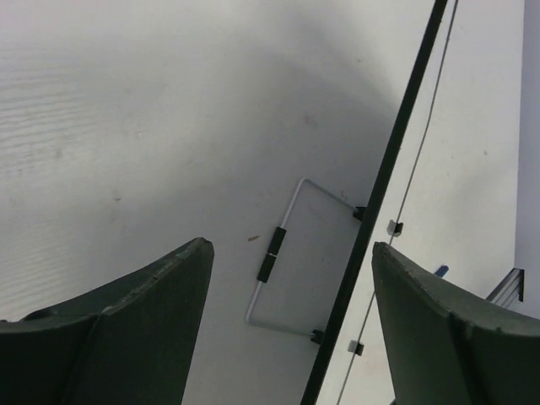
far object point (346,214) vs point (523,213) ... point (523,213)
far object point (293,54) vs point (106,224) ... point (293,54)
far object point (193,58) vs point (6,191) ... point (193,58)
